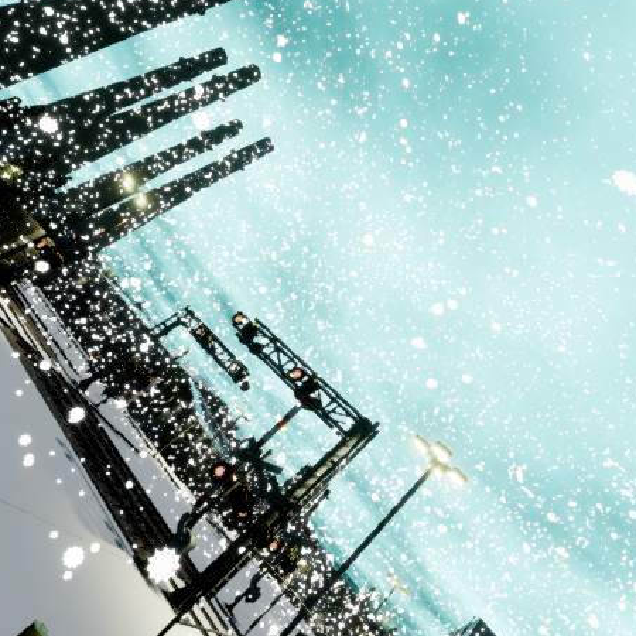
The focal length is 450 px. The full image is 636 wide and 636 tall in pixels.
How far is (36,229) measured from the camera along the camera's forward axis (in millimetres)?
29119

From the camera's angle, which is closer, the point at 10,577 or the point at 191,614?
the point at 10,577

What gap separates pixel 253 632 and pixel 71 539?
62.6 ft

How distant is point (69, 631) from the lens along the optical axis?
8.25m

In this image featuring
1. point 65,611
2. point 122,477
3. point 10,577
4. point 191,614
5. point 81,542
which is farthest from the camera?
point 122,477

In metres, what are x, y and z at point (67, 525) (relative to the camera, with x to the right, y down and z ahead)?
(-5.99, 4.94, 11.58)

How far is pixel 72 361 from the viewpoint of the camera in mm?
40410

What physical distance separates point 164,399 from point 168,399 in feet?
1.70

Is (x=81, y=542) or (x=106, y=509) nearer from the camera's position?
(x=81, y=542)

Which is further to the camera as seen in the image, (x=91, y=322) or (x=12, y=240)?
(x=91, y=322)

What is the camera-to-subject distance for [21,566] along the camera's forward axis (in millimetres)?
8357

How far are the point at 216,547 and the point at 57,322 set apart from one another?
35.3 meters

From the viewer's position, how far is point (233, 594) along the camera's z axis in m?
31.8

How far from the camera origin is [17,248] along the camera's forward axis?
88.6 feet

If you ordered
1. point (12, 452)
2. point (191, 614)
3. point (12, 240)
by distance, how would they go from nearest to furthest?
point (12, 452) < point (191, 614) < point (12, 240)

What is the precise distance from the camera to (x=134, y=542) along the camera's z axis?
17338 millimetres

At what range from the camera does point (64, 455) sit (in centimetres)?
1734

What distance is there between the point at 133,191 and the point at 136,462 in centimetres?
1904

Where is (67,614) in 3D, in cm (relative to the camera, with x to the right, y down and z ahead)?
(-439, 520, 857)

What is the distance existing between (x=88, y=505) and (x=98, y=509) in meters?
0.83

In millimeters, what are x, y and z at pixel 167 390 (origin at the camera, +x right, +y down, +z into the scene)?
(-18518, 8858, 58295)

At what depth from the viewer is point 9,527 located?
8.91 meters

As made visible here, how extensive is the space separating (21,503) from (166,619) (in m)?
6.06
